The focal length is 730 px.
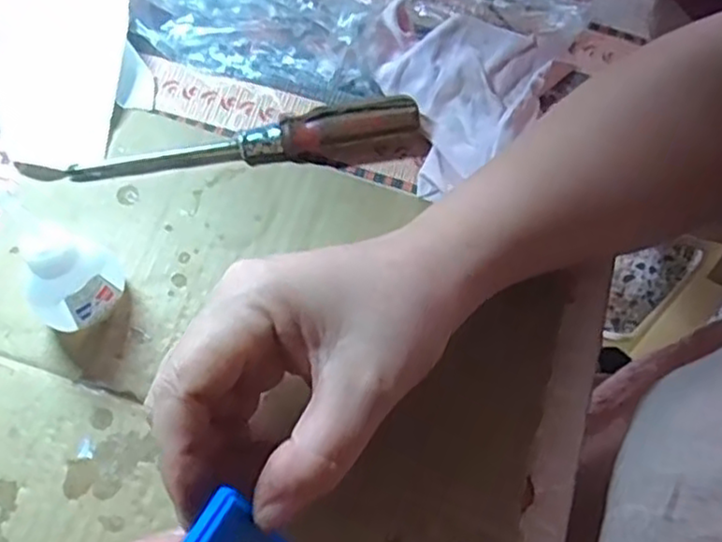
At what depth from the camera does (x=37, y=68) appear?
336 mm

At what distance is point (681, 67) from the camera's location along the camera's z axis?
30.4 cm

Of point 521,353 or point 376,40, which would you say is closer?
point 521,353

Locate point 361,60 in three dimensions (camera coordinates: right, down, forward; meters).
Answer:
(0.000, -0.101, 0.349)

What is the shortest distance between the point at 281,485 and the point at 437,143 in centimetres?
18.8

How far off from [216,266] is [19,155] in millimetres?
105

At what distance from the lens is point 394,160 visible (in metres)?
0.344

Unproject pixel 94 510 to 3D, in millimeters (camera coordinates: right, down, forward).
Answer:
(-100, 90, 273)

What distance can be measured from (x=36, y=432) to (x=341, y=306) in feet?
0.468

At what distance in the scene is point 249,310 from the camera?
0.218 meters

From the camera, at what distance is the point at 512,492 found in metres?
0.288

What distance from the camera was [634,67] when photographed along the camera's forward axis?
1.059 feet

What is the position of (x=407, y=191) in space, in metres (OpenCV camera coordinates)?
(0.022, -0.037, 0.340)

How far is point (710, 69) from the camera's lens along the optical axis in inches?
11.70

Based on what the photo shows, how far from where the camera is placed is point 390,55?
351 millimetres

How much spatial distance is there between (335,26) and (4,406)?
0.713 feet

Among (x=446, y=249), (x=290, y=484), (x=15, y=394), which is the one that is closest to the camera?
(x=290, y=484)

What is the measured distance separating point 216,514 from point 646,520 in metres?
0.152

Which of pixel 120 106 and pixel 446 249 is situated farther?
pixel 120 106

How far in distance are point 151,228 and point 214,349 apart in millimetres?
121

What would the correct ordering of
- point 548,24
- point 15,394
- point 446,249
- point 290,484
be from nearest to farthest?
point 290,484 < point 446,249 < point 15,394 < point 548,24

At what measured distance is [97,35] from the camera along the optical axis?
333 millimetres

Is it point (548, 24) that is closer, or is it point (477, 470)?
point (477, 470)
